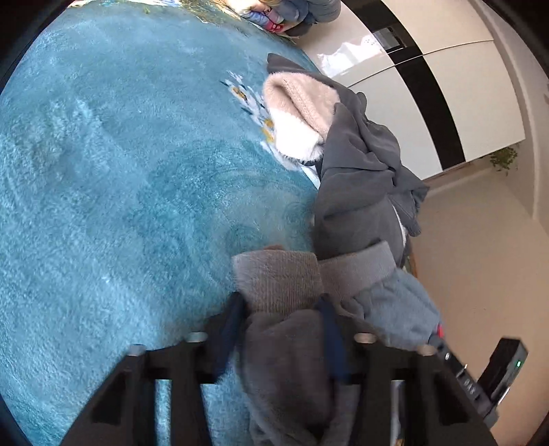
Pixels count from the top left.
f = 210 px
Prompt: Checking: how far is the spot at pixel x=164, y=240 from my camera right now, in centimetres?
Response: About 11.0 centimetres.

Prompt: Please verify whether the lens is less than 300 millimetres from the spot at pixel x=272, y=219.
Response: yes

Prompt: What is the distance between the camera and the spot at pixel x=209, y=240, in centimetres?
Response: The camera is 13.5 centimetres from the spot at pixel x=209, y=240.

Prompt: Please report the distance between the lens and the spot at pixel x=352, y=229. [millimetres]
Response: Maybe 222 millimetres.

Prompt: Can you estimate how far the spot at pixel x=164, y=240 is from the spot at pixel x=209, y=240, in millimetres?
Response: I'd say 33 millimetres.

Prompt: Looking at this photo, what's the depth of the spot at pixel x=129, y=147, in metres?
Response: The depth is 0.103 metres.

